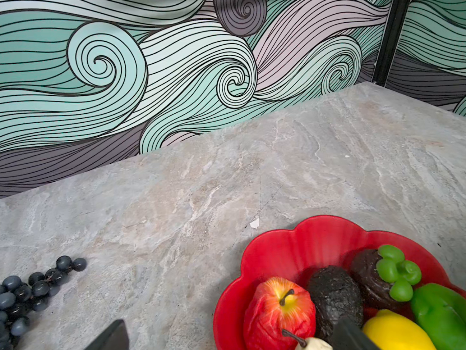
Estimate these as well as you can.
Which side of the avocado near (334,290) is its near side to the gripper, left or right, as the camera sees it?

left

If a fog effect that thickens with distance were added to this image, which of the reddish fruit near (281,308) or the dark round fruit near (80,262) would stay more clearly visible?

the reddish fruit

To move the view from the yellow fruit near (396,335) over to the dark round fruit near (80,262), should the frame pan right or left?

left

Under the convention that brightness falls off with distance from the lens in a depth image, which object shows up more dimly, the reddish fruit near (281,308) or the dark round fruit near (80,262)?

the dark round fruit

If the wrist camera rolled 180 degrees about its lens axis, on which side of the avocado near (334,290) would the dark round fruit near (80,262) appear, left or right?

right

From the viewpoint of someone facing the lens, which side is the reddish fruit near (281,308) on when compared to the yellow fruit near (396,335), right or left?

right

